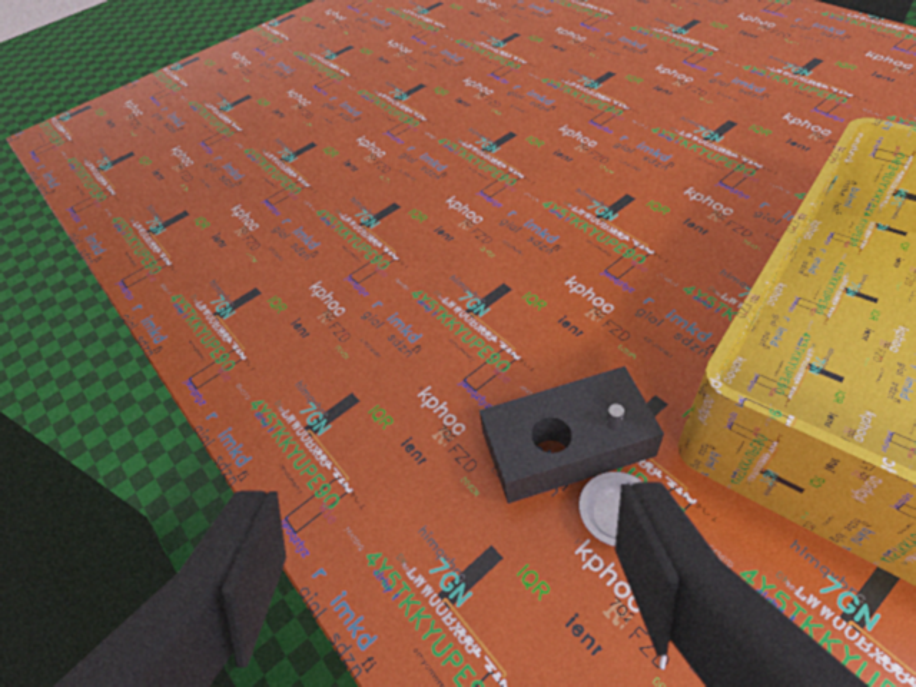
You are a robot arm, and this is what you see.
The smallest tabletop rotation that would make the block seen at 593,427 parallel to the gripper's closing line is 14 degrees.
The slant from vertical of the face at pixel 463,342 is 90 degrees.
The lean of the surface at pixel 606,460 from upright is 0 degrees.
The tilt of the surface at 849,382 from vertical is 90 degrees.
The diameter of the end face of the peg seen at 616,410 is 1.0 centimetres.
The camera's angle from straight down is 38 degrees.
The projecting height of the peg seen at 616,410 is 1.9 centimetres.
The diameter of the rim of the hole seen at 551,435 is 3.0 centimetres.
